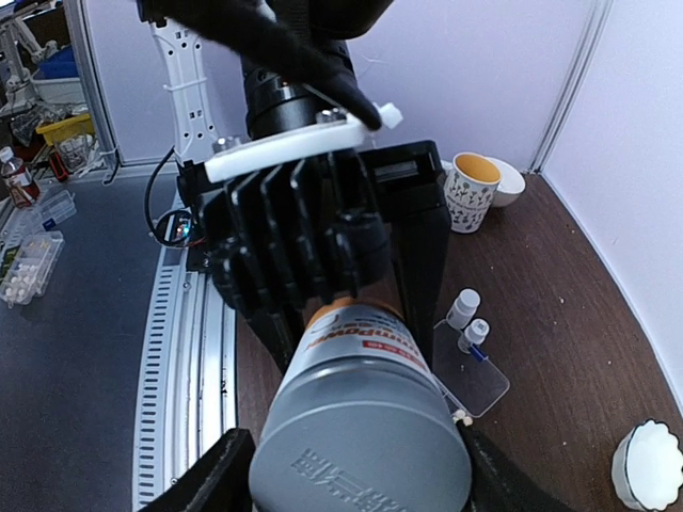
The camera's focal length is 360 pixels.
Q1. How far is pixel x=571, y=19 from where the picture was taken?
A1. About 561 millimetres.

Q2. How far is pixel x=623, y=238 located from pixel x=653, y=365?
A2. About 266 millimetres.

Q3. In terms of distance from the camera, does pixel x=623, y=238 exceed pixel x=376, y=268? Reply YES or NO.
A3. YES.

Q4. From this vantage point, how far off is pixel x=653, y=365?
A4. About 466 millimetres.

